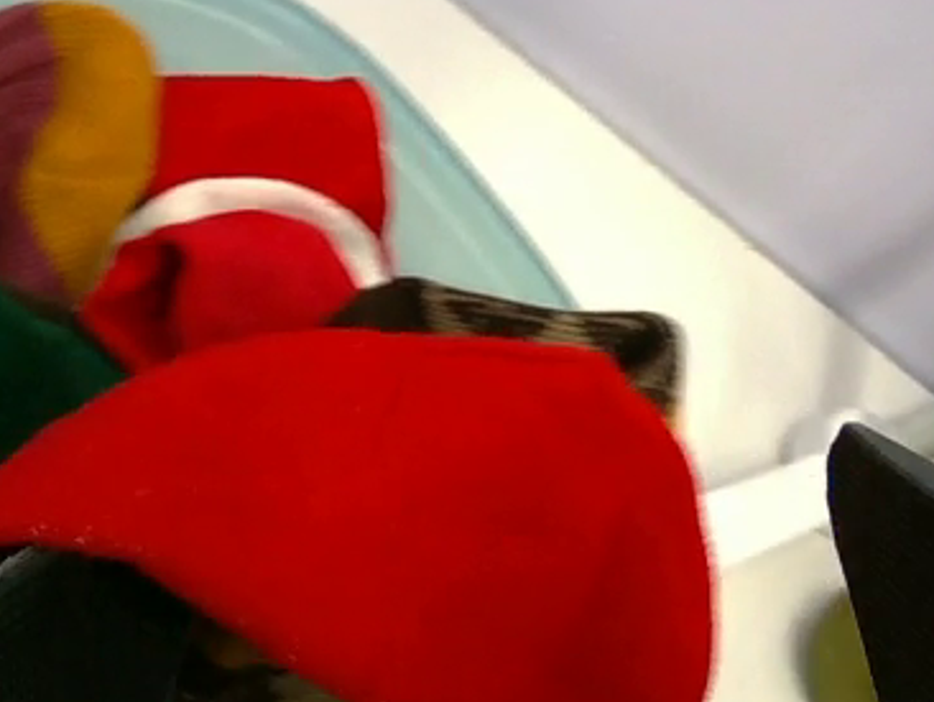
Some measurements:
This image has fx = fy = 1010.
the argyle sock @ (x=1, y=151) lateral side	Left
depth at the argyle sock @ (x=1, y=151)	22.1 cm
